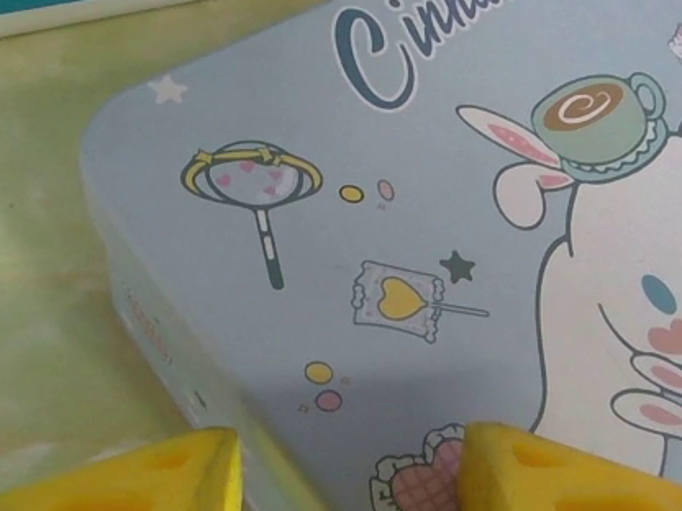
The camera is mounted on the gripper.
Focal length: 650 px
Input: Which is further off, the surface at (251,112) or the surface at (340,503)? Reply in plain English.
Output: The surface at (251,112).
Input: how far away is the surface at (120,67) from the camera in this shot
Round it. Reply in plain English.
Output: Looks like 8 inches.
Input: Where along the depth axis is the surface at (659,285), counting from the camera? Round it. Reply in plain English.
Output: 5 inches or so.
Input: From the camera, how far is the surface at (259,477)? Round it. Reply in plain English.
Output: The surface at (259,477) sits about 5 inches away.
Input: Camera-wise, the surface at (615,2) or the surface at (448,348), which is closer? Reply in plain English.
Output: That's the surface at (448,348).
